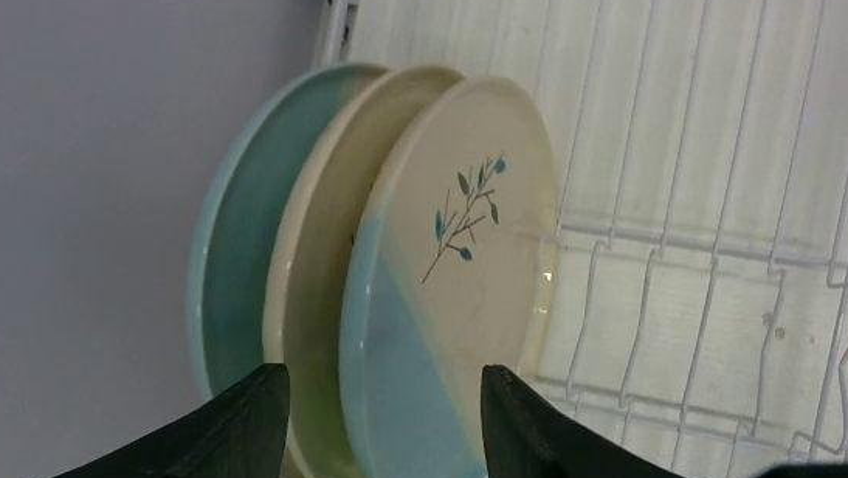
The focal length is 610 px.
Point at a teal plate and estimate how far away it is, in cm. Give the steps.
Pixel: (258, 169)
Opposite edges: (194, 373), (322, 70)
Apparent span = √((322 - 194)² + (373 - 70)²) = 329 px
Actual span ≈ 13.2 cm
Distance from the camera = focal length · actual span / apparent span = 610 · 13.2 / 329 = 24.5 cm
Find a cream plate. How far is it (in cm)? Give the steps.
Pixel: (306, 278)
Opposite edges: (304, 475), (386, 76)
Apparent span = √((386 - 304)² + (475 - 76)²) = 407 px
Actual span ≈ 15.8 cm
Distance from the camera = focal length · actual span / apparent span = 610 · 15.8 / 407 = 23.7 cm
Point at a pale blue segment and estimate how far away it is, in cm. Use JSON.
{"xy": [417, 457], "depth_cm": 25.6}
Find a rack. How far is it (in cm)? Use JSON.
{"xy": [706, 69], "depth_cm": 36.8}
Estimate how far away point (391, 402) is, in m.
0.235
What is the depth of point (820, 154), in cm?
35.5
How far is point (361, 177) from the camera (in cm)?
22.6
